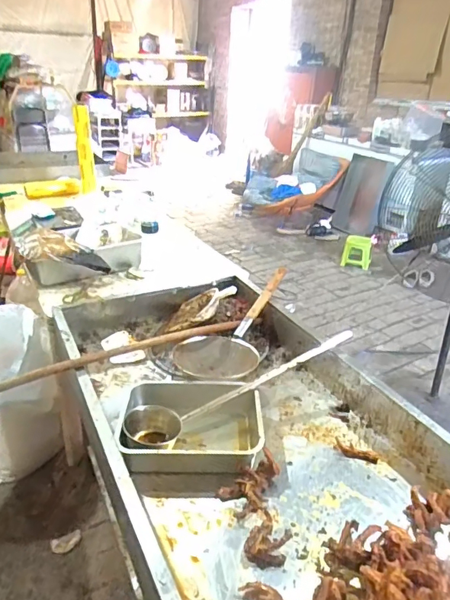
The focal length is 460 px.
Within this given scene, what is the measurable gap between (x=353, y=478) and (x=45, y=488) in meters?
1.394

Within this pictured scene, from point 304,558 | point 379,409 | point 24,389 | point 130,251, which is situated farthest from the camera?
point 130,251

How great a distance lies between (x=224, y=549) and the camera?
104.4 centimetres

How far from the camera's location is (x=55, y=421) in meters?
1.999

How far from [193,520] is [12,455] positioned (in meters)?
1.317

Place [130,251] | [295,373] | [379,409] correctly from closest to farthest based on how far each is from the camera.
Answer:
[379,409] < [295,373] < [130,251]

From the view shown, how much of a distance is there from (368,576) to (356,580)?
0.276 ft

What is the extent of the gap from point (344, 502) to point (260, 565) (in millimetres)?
290

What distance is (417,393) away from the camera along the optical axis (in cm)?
253.8

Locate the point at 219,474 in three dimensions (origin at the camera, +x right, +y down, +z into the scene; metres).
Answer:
(-0.015, 0.465, 1.231)

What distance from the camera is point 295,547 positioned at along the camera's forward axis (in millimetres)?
1041

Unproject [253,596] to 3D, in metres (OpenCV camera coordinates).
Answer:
(0.057, 0.604, 0.942)

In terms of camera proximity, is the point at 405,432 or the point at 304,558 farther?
the point at 405,432

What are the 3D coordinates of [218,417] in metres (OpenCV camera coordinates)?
(-0.021, 0.356, 1.402)

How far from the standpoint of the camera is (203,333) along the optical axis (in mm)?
1726

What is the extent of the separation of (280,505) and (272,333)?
78.1 centimetres

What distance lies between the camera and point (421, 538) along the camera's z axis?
3.456 feet

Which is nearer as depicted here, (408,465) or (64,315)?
(408,465)

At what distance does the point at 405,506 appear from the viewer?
45.89 inches

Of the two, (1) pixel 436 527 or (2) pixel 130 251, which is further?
(2) pixel 130 251

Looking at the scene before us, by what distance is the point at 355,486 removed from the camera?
1.234 meters

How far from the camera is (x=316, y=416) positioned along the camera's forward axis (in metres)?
1.459

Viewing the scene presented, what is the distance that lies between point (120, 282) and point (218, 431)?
93.9cm
